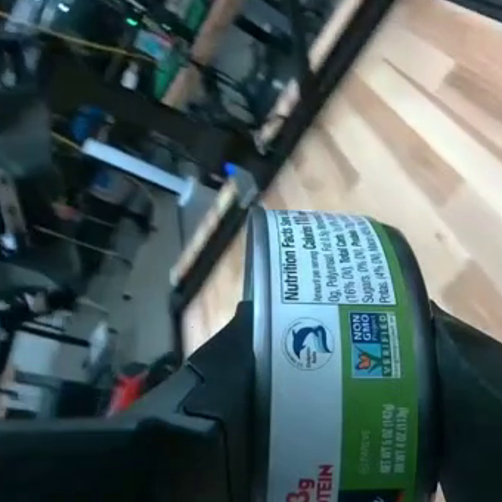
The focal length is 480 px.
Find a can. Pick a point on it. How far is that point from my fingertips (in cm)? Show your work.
Where the fingertips would meet: pixel (336, 327), depth ≈ 11.0 cm
Can: pixel (335, 290), depth ≈ 9.1 cm
Forward = object depth − fingertip depth = 9.1 − 11.0 = -1.9 cm
Right of the fingertips ≈ -0.2 cm
Down from the fingertips ≈ -1.0 cm
Distance = √(forward² + right² + down²) = √((-1.9)² + (-0.2)² + (-1.0)²) = 2.2 cm
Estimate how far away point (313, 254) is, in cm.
9.7
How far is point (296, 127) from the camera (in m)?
0.82
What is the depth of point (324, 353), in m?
0.09
